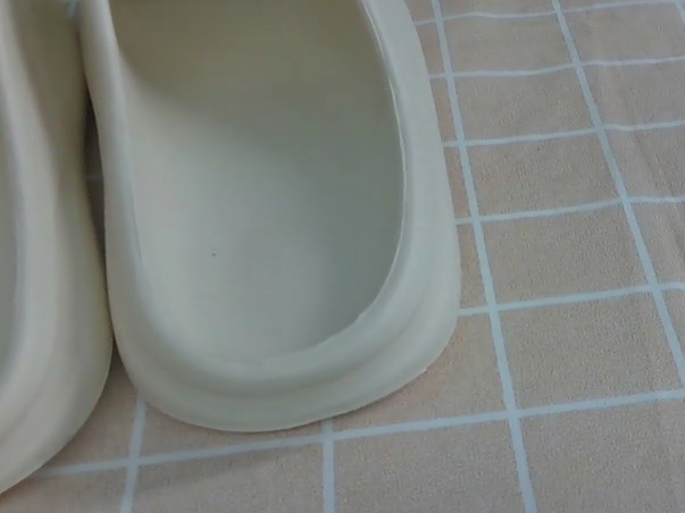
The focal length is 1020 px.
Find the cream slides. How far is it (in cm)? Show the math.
Location: (253, 177)
Endpoints: (102, 166), (436, 130)
Span in pixels = sqrt((436 - 102)**2 + (166 - 130)**2) = 336 px
Actual span ~ 9.4 cm
Depth = focal length * actual span / span in pixels = 1020 * 9.4 / 336 = 28.5 cm
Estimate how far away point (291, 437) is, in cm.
26.3
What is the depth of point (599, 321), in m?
0.290
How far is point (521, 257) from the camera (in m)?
0.309
